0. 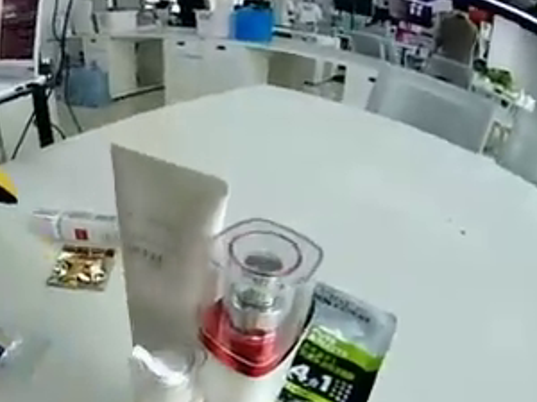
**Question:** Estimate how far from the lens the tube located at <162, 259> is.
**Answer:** approx. 154 mm

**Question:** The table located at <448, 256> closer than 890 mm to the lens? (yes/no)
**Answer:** yes

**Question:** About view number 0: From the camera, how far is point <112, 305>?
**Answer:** approx. 308 mm

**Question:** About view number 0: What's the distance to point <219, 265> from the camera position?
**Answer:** approx. 143 mm

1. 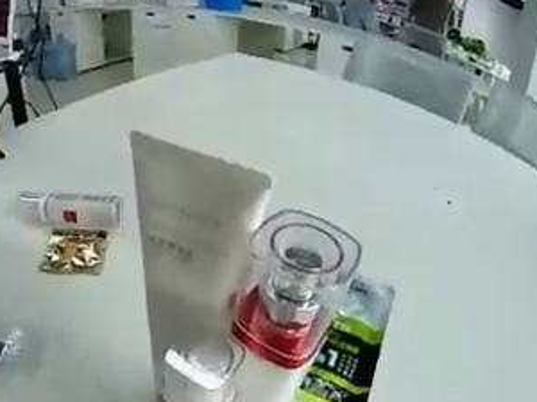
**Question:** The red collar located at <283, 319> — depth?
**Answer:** approx. 142 mm

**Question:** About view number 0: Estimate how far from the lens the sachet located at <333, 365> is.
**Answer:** approx. 289 mm

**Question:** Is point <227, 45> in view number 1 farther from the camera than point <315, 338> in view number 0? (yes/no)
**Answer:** yes

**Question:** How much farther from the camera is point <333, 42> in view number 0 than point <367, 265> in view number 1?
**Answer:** 4313 mm

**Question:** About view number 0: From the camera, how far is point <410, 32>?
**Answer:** approx. 4331 mm

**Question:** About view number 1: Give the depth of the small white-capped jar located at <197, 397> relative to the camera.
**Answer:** approx. 136 mm

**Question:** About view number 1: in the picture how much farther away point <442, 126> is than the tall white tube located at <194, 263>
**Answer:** approx. 805 mm

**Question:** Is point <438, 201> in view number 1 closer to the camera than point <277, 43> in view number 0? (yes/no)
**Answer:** yes

